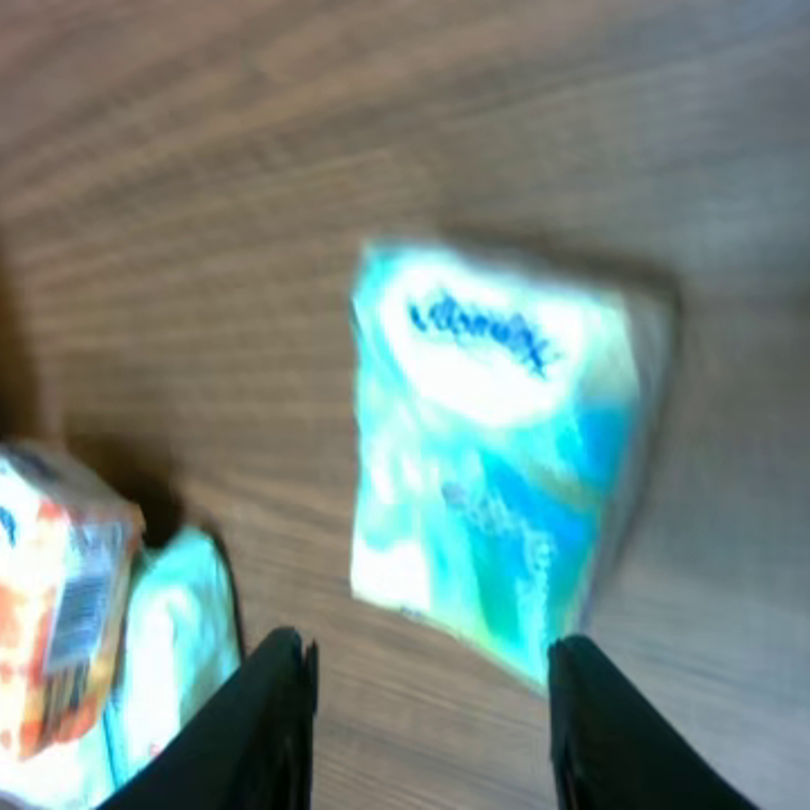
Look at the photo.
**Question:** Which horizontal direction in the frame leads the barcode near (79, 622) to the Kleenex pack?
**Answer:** Right.

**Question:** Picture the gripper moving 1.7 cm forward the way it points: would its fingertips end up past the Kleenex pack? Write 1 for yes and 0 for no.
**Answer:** 0

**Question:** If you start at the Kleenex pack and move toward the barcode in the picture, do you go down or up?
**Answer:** Down.

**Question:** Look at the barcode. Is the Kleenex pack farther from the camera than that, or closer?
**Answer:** Closer.

